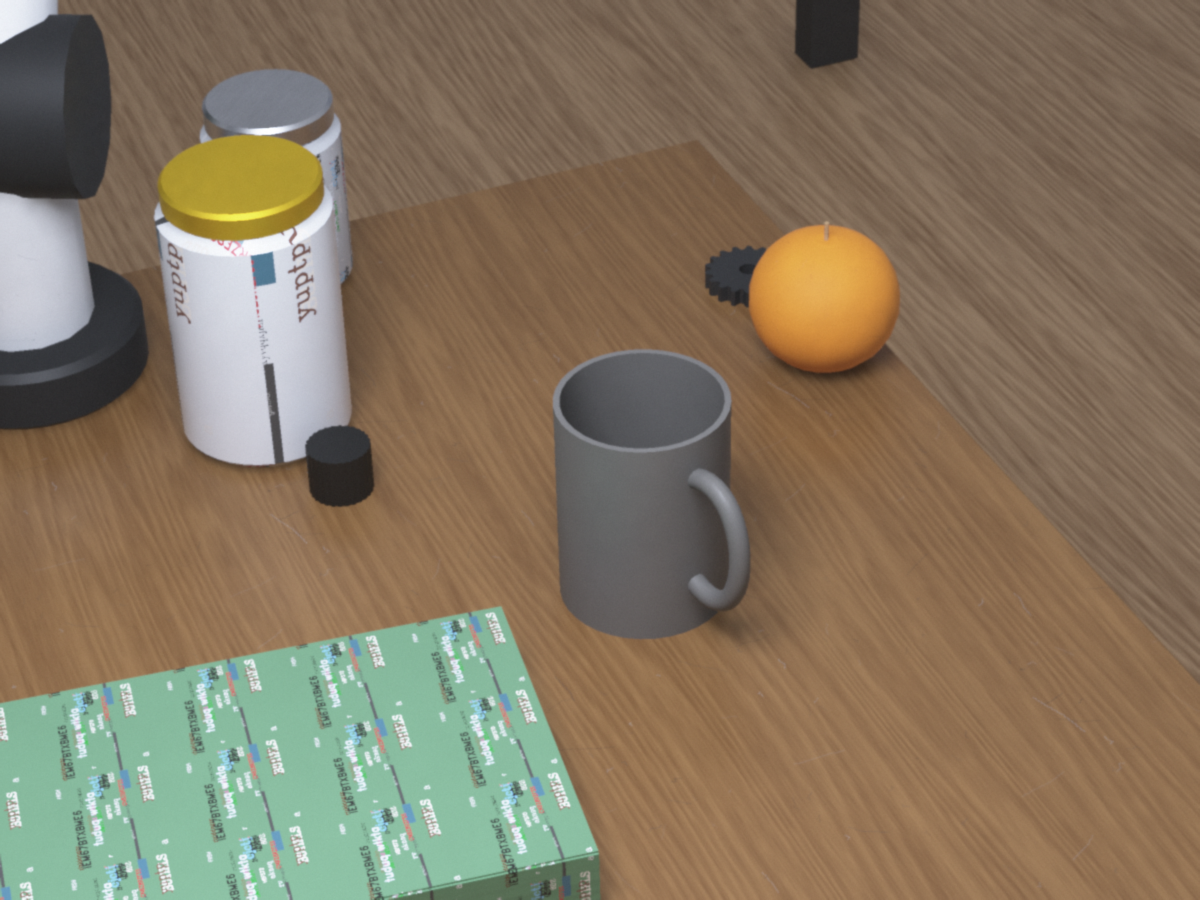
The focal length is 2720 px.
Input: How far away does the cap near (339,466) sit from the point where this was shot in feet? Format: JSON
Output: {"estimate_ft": 4.4}
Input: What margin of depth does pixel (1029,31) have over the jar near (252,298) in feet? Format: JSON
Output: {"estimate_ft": 7.6}
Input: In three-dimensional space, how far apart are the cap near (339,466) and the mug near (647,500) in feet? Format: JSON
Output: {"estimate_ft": 0.6}
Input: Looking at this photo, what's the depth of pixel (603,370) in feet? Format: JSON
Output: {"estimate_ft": 4.2}
